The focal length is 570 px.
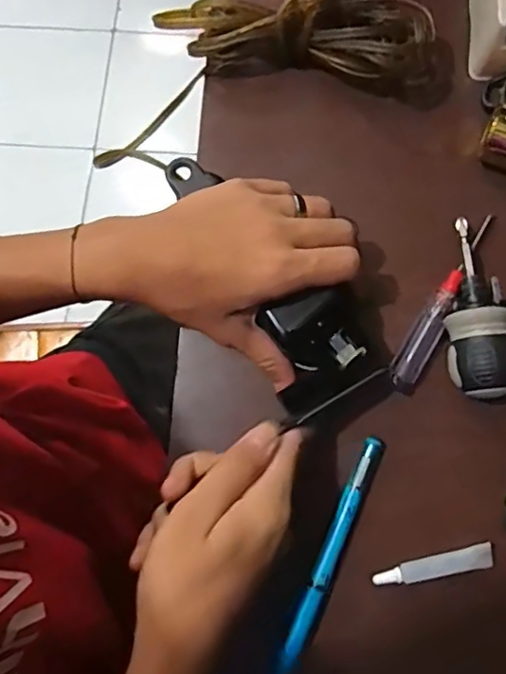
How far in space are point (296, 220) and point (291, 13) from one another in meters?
0.147

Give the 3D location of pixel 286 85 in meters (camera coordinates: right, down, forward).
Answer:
(0.025, -0.177, 0.383)

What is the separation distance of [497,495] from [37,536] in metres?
0.245

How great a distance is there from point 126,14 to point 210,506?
1.417 m

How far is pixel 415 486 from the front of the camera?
1.112ft

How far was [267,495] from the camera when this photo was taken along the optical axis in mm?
290

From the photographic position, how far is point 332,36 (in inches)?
13.62

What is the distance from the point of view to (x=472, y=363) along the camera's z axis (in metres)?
0.309

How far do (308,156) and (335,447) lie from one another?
7.60 inches

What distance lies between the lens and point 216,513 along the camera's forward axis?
0.284 meters

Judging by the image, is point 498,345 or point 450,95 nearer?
point 498,345

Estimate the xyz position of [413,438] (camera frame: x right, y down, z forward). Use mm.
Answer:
(99, 60, 344)

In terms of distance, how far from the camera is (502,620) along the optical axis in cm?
33.3

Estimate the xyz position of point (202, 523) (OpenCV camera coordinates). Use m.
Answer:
(-0.021, 0.086, 0.281)

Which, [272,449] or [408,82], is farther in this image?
[408,82]

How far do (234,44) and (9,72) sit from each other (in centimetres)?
129.4

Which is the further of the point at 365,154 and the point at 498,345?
the point at 365,154

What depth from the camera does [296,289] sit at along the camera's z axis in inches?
12.04

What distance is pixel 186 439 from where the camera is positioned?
0.359m

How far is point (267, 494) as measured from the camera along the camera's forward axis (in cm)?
29.0

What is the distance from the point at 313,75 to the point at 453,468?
0.275m
